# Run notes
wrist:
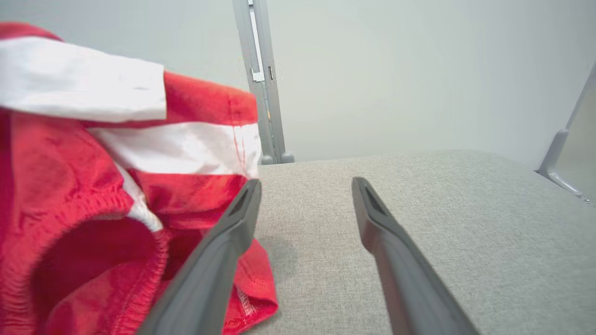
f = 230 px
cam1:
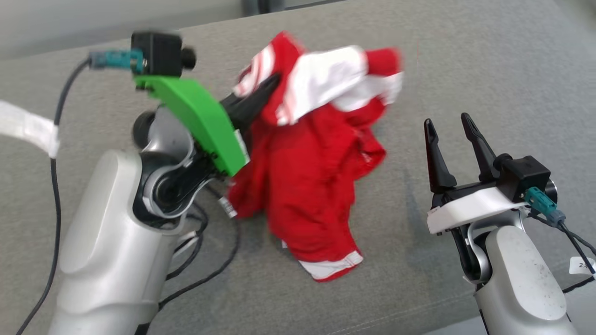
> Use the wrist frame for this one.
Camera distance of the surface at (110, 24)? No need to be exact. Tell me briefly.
About 55 centimetres from the camera.
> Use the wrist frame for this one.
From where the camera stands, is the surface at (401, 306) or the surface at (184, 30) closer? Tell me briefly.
The surface at (401, 306) is closer.
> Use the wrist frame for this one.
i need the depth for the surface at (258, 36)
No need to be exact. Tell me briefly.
About 58 centimetres from the camera.
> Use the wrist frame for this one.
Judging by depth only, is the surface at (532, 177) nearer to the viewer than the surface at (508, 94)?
Yes.
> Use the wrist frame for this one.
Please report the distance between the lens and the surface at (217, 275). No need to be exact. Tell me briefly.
Roughly 6 centimetres.
